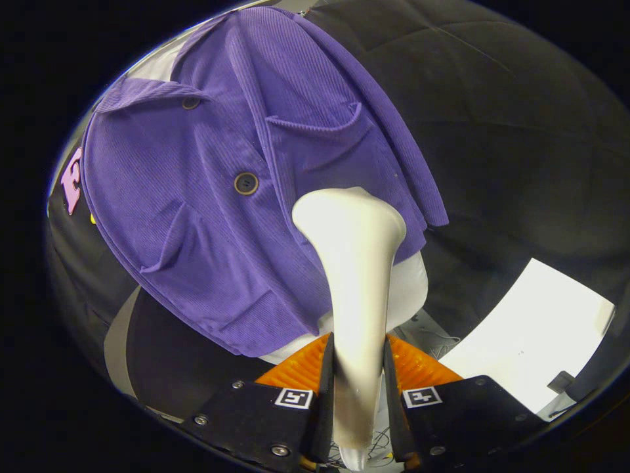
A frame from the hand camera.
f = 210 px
- Tell me how far into the scene the white torso form at pixel x=407, y=289 sits, measured from the camera.
A) 34.9 cm
B) 24.6 cm
- B
- How far from the white torso form at pixel x=407, y=289 is the steamer at pixel x=350, y=229?
A) 6.0 cm
B) 17.2 cm
C) 10.1 cm
D) 29.3 cm
- B
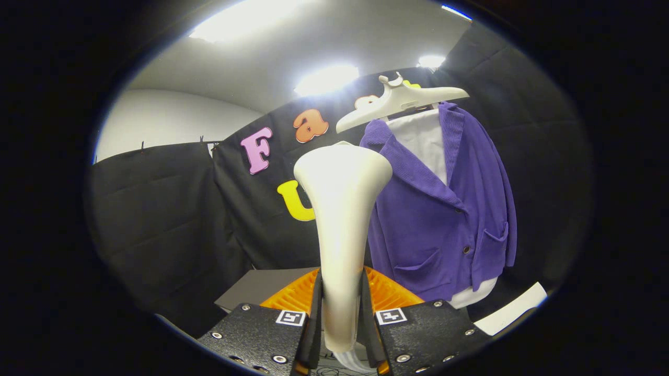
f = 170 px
- Tell me how far into the scene the purple jacket at pixel x=445, y=219 sits, measured from the camera.
A) 21.1 cm
B) 32.9 cm
- B
- How far from the purple jacket at pixel x=445, y=219 is the white shirt at pixel x=420, y=138?
A) 14.5 cm
B) 21.5 cm
C) 9.8 cm
D) 6.6 cm
- B
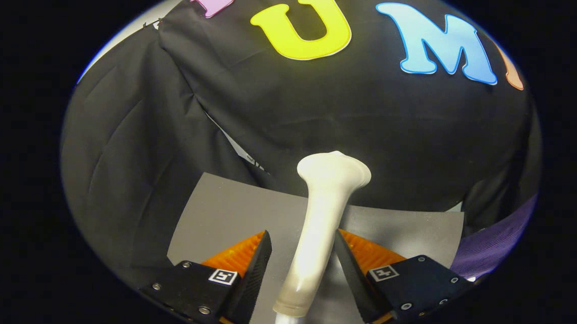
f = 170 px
- Tell me how far into the scene the point at x=300, y=276 sits, measured from the camera.
A) 11.7 cm
B) 44.1 cm
C) 22.7 cm
D) 6.0 cm
- A
- How far from the point at x=344, y=147 is the booth wall at pixel x=325, y=106?
A) 40.0 cm
B) 27.8 cm
C) 13.4 cm
D) 19.3 cm
- D
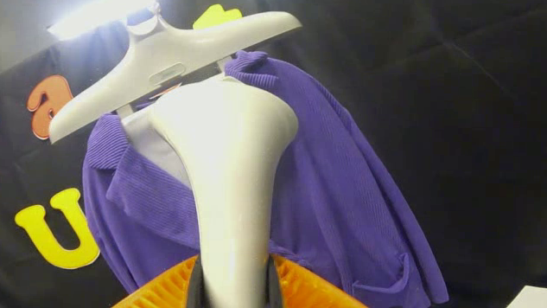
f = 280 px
- Tell me how far into the scene the purple ribbed shirt at pixel x=335, y=199 sits, measured from the camera.
A) 30.1 cm
B) 19.5 cm
C) 12.6 cm
D) 46.6 cm
- A
- How far from the white garment steamer at pixel x=227, y=182 is the purple ribbed shirt at pixel x=335, y=199?
A) 7.0 cm
B) 19.8 cm
C) 11.8 cm
- B
